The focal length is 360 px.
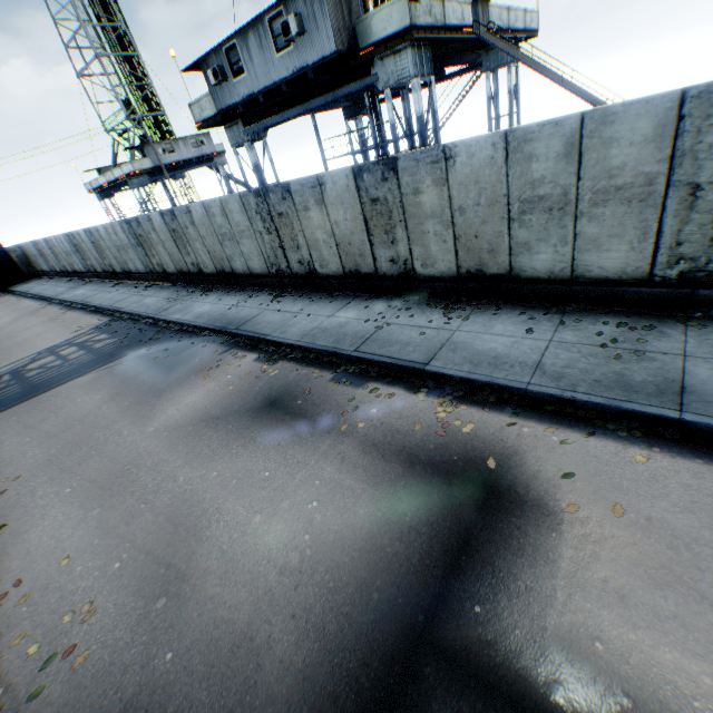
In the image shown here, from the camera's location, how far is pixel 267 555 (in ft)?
15.1

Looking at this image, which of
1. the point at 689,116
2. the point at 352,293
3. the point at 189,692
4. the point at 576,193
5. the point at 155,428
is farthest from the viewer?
the point at 352,293

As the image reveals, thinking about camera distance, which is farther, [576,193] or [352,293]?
[352,293]

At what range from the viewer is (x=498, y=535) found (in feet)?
13.4

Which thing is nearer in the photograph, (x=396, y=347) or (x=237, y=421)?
(x=237, y=421)

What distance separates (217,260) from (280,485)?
1204cm

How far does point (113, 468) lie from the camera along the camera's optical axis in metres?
6.95

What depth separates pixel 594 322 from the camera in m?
6.74

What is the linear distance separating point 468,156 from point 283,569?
781 cm

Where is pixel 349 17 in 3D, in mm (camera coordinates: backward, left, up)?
(-11156, 227, 10616)

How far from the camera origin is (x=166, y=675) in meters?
3.73

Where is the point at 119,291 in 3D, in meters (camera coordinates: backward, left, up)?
(-20.47, 13.59, 3.74)

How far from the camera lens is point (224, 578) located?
4.47 meters

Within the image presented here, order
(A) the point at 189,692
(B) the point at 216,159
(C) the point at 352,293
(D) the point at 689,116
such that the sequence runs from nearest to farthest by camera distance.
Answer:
1. (A) the point at 189,692
2. (D) the point at 689,116
3. (C) the point at 352,293
4. (B) the point at 216,159

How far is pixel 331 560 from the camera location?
433 centimetres

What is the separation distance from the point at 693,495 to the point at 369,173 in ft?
27.2

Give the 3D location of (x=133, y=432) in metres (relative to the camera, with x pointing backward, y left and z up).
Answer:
(-7.85, 4.92, -1.68)

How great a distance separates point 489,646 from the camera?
3283mm

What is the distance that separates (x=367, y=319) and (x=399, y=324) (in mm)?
1055

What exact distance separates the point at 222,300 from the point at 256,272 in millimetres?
1781

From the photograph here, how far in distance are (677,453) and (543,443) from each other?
1473 millimetres

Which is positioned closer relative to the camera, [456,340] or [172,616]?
[172,616]

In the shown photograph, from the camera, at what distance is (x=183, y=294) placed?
53.2 feet
